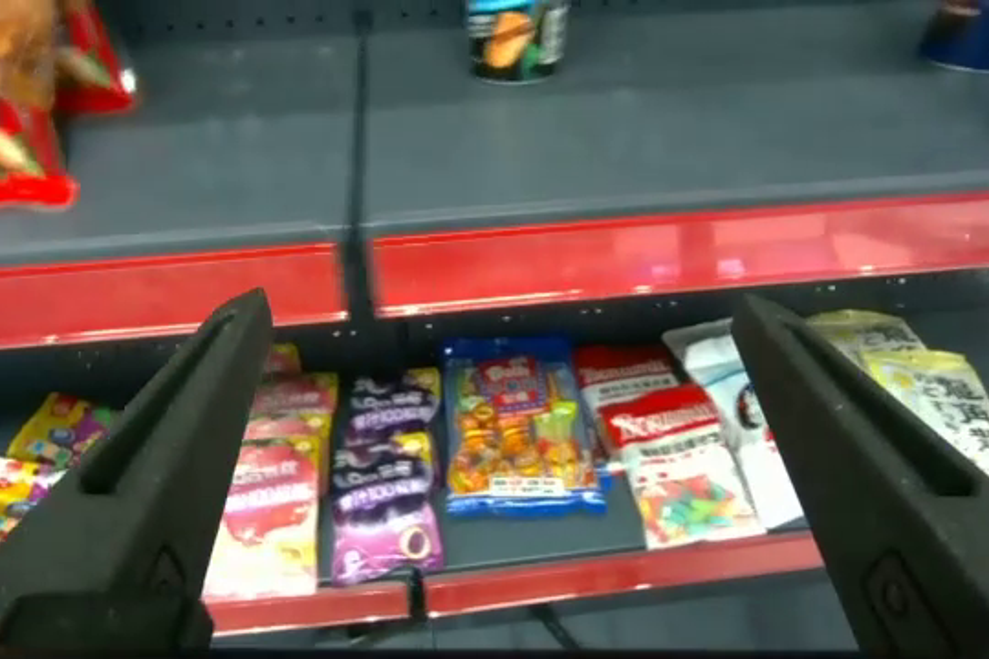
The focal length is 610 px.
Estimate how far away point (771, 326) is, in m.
0.116
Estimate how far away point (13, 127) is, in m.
0.320
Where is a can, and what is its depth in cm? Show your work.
Pixel: (511, 57)
Opposite edges: (469, 41), (565, 41)
Span in pixels = 565 - 469 = 96 px
Real span ≈ 6.5 cm
Depth = focal length · real span / span in pixels = 610 · 6.5 / 96 = 41.3 cm
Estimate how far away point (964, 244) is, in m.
0.326
